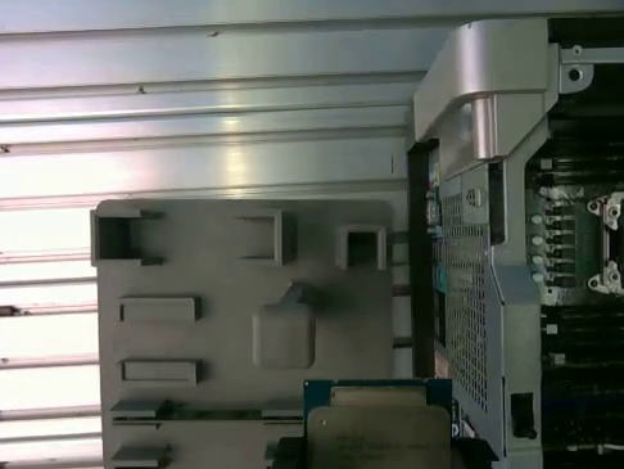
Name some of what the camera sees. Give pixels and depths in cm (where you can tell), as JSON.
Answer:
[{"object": "grey holder plate", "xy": [247, 333]}, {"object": "cpu", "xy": [378, 468], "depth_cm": 14.6}]

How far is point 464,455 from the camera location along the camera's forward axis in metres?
0.135

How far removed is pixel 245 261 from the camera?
0.366 meters

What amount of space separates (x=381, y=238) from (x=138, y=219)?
17.9 centimetres

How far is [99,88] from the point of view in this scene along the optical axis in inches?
15.41

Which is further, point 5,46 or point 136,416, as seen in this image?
point 5,46

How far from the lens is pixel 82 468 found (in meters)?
0.391

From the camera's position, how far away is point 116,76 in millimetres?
390

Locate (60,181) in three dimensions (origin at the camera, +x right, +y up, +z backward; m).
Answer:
(-0.185, 0.039, -0.391)

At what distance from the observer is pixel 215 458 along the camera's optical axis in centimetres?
38.0

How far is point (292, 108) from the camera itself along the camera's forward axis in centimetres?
38.4

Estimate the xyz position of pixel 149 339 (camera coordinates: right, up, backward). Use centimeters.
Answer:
(-11.9, -7.8, -37.9)

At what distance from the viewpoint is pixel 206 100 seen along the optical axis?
0.387 metres

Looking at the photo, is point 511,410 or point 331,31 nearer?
point 511,410

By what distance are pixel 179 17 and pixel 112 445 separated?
322 millimetres

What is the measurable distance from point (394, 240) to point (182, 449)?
22.4 centimetres

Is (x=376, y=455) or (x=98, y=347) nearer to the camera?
(x=376, y=455)

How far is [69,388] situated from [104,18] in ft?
0.908
